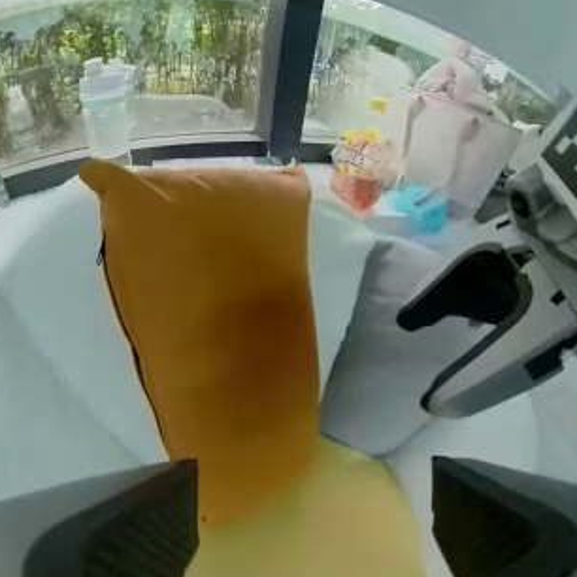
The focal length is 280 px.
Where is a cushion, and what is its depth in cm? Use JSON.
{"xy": [204, 251], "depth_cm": 19.9}
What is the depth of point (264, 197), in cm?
21.9
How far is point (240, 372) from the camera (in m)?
0.244
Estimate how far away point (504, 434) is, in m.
0.392
